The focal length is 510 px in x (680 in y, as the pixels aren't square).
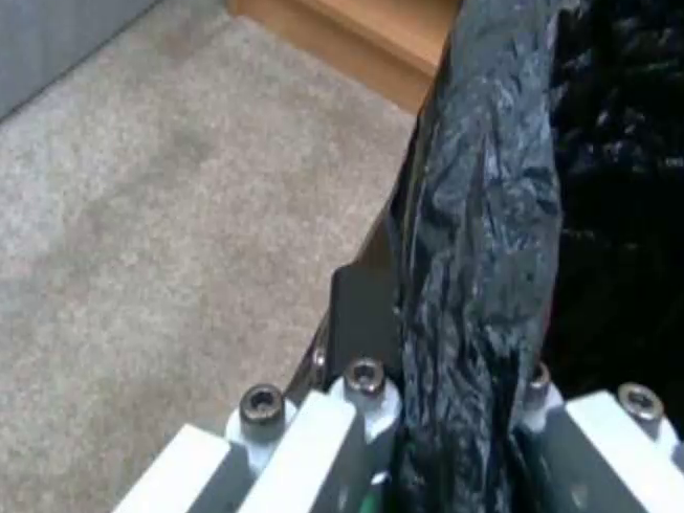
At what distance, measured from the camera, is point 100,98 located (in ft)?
1.879

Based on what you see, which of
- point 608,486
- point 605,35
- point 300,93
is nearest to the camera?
point 608,486

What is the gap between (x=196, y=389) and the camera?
414mm

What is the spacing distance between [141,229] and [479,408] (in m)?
0.456

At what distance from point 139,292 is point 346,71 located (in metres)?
0.367

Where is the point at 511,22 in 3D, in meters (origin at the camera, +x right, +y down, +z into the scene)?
(0.037, -0.038, 0.110)

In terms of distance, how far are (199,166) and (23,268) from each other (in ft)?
0.582

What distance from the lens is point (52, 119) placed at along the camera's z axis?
0.543 m

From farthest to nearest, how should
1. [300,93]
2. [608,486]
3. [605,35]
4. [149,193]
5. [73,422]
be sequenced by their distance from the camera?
[300,93]
[149,193]
[73,422]
[605,35]
[608,486]

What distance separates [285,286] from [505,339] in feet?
1.329

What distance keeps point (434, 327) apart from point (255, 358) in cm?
36.1

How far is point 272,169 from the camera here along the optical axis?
1.865 feet

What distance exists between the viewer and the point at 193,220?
20.00 inches

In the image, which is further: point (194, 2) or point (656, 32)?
point (194, 2)

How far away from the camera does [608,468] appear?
7.1 centimetres

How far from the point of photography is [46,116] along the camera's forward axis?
1.780ft

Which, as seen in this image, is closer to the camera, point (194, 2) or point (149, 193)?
point (149, 193)

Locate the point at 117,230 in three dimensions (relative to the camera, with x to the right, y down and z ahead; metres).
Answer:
(-0.207, -0.018, 0.483)

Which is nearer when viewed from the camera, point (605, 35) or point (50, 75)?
point (605, 35)

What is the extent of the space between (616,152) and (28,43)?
1.804 feet

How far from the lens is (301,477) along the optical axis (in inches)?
2.93

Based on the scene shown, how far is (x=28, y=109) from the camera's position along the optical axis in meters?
0.542

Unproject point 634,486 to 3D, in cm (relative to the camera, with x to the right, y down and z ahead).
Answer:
(3.9, 2.3, 6.7)
